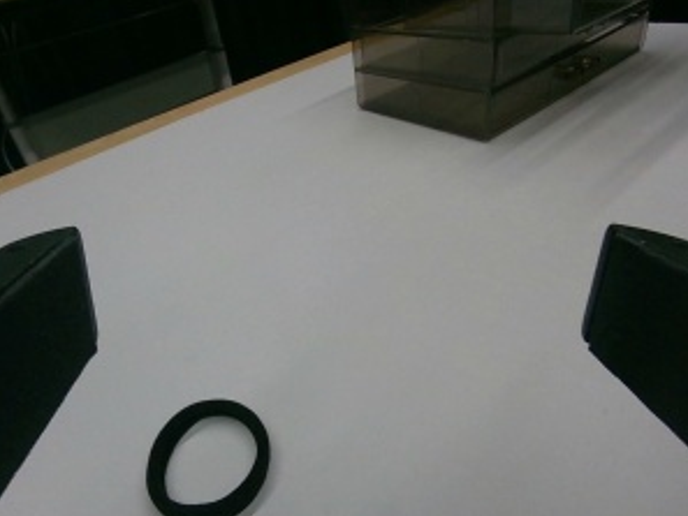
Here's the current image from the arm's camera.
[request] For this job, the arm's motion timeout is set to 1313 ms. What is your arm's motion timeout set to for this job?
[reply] 1313 ms
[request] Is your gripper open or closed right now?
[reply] My gripper is open.
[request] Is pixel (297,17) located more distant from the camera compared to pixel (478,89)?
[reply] yes
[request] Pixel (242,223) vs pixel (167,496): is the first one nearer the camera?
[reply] no
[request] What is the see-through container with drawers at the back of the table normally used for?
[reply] Storing small items
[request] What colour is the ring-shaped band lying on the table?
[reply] The ring-shaped band is black.
